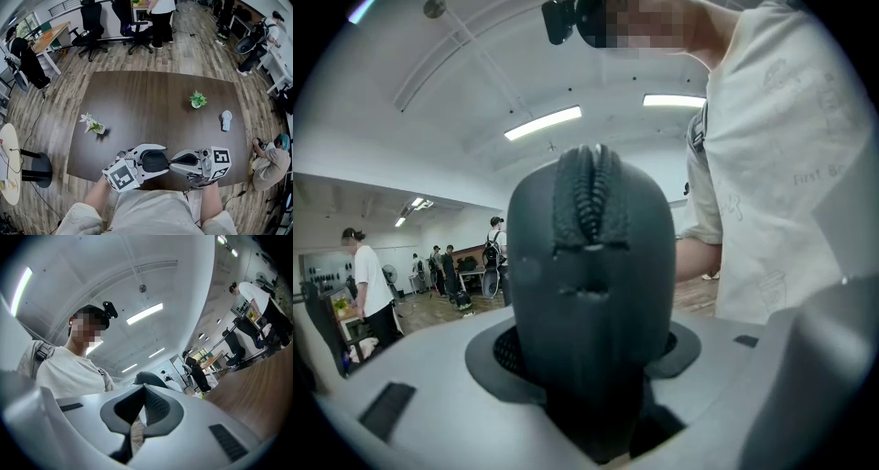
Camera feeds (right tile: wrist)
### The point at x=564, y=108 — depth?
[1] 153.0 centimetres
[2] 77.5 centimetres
[1]

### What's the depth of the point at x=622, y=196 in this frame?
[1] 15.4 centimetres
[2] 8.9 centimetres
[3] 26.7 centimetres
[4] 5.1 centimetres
[4]

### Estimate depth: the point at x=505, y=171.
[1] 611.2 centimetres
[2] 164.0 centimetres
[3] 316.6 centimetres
[3]

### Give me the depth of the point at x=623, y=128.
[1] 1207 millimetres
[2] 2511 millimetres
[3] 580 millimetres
[2]

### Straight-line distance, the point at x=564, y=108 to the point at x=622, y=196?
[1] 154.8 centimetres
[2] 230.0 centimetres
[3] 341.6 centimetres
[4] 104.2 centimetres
[2]

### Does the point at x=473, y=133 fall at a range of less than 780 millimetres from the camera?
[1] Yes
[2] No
[2]

